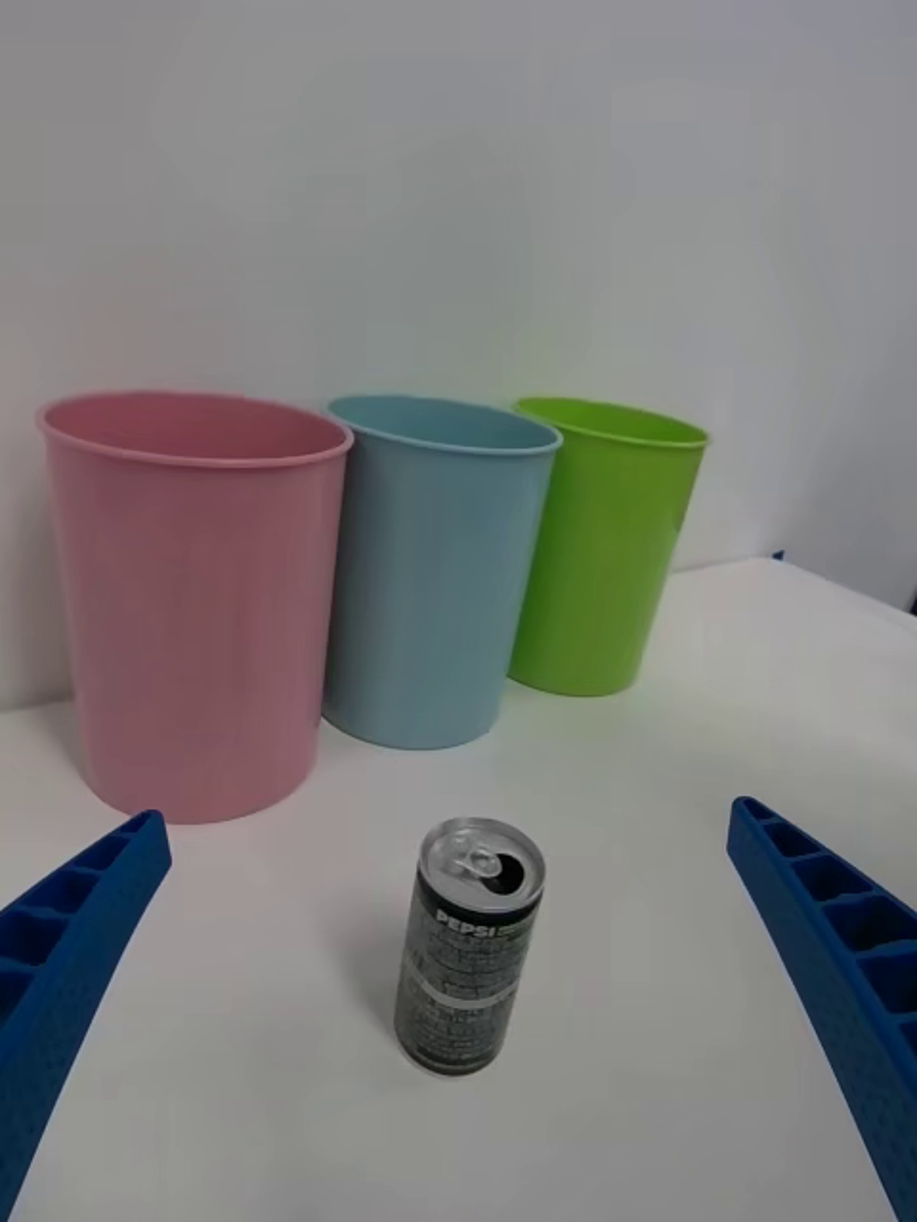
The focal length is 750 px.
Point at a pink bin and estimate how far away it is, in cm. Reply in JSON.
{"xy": [190, 590], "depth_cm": 37.8}
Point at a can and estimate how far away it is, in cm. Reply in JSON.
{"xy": [470, 948], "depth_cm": 29.2}
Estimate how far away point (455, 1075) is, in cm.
32.6
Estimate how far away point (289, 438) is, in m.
0.480
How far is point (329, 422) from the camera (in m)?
0.454
